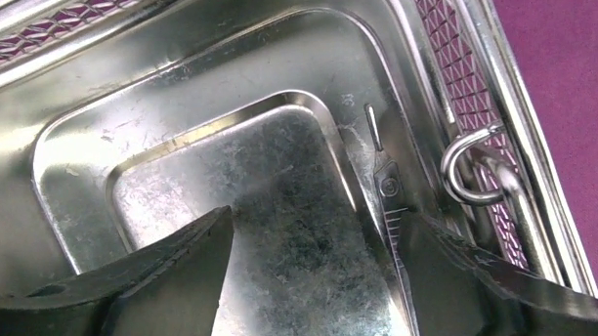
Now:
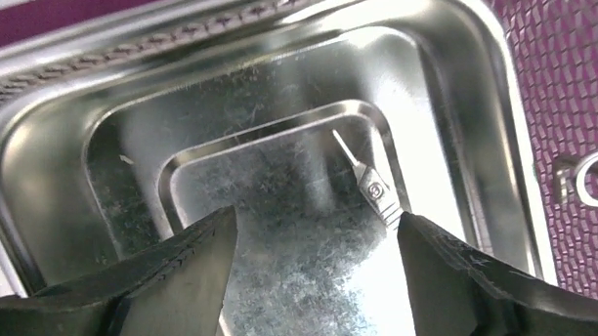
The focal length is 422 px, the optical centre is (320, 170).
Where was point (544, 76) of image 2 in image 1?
[443, 56]
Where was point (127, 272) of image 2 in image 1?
on the gripper
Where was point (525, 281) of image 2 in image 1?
on the gripper
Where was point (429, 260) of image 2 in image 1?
on the gripper
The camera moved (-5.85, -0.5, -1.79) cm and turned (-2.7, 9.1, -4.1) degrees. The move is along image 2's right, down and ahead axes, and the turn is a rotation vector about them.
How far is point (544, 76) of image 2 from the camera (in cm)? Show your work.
Same point in image 1: (443, 56)
Lens distortion: small
Without the rotation = (443, 56) rotated by (2.7, -9.1, 4.1) degrees = (382, 45)
Parallax in x = 382 − 544 = -162 px
Pixels from centre = 382 − 320 = 62 px
Depth = (focal length × move right − pixels from centre × move ahead) / parallax = (422 × (-5.85) − 62 × (-1.79)) / (-162) = (-2468.7 − (-110.98)) / (-162) = -2357.72 / (-162) = 14.6 cm
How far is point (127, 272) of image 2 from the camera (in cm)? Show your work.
Same point in image 1: it moves with the camera, so can't triangulate
Depth by eye ≈ 8.9 cm
